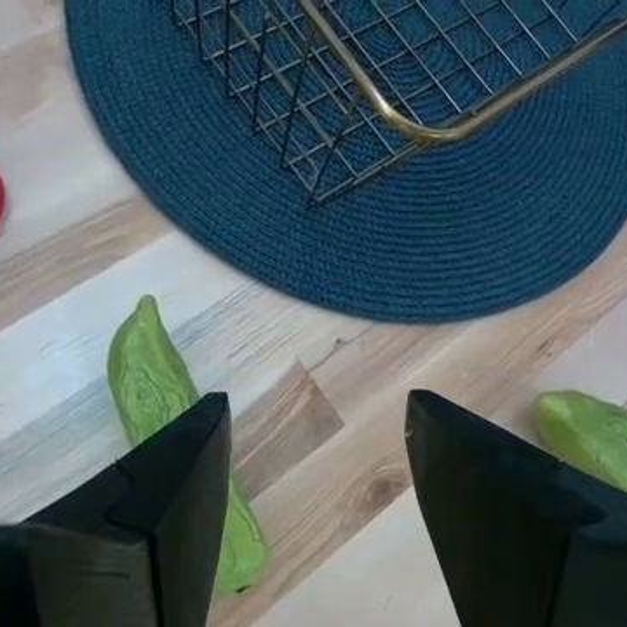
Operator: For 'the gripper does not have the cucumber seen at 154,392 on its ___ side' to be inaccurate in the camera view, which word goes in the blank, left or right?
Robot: left
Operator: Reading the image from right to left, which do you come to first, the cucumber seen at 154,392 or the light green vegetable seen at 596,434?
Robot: the light green vegetable
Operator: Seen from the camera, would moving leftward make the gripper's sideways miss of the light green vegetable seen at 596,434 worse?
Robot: yes
